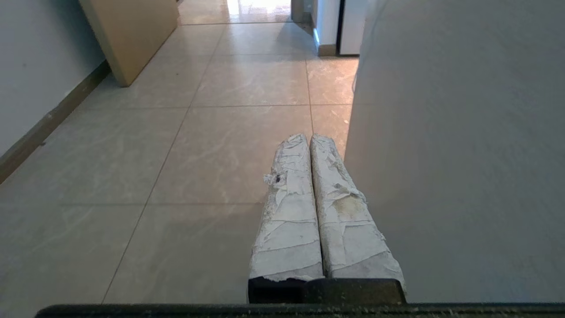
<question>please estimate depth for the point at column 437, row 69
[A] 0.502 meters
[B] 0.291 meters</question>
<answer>[B]</answer>
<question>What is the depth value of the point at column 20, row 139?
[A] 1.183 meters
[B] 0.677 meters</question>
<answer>[A]</answer>
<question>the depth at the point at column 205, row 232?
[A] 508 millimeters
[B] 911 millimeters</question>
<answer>[B]</answer>
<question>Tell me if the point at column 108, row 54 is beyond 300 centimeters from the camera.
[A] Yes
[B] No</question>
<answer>[B]</answer>
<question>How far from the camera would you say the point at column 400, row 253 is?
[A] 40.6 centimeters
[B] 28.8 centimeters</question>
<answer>[A]</answer>
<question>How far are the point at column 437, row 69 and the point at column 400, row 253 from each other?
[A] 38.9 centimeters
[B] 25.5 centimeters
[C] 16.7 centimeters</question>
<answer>[B]</answer>
